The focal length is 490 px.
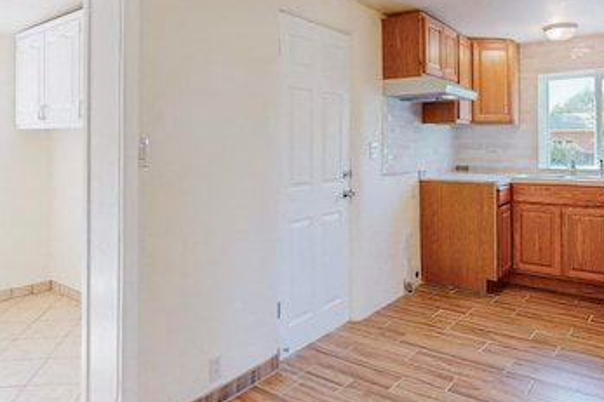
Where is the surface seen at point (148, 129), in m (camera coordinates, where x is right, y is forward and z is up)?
(-0.65, 2.08, 0.31)

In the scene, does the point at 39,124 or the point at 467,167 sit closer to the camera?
the point at 39,124

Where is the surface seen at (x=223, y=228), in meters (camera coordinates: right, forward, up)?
(-0.39, 2.51, -0.13)

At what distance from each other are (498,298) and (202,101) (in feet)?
10.0

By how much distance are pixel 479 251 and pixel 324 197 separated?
1647 mm

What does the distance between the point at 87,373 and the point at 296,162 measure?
154cm

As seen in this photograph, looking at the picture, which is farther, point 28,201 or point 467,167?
point 467,167

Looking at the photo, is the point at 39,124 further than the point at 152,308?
Yes

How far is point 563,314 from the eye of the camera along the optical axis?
3812 mm

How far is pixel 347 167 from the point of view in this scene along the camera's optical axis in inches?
138

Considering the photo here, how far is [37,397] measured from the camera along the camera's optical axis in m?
2.65

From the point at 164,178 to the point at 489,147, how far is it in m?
3.94

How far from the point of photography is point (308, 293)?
3225 millimetres

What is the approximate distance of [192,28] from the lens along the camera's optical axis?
2.21 metres

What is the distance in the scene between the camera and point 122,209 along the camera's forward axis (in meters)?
2.02

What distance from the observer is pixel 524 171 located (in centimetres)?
494

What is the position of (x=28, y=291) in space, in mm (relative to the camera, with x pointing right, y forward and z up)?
(-2299, 4287, -736)

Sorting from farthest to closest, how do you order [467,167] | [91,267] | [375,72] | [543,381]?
[467,167]
[375,72]
[543,381]
[91,267]

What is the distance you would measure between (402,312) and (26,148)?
3.35 m

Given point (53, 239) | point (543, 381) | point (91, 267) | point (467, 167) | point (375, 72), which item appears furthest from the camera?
point (467, 167)

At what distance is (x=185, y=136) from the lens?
2.25m

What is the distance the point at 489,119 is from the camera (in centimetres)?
473

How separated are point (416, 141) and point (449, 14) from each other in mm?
1176
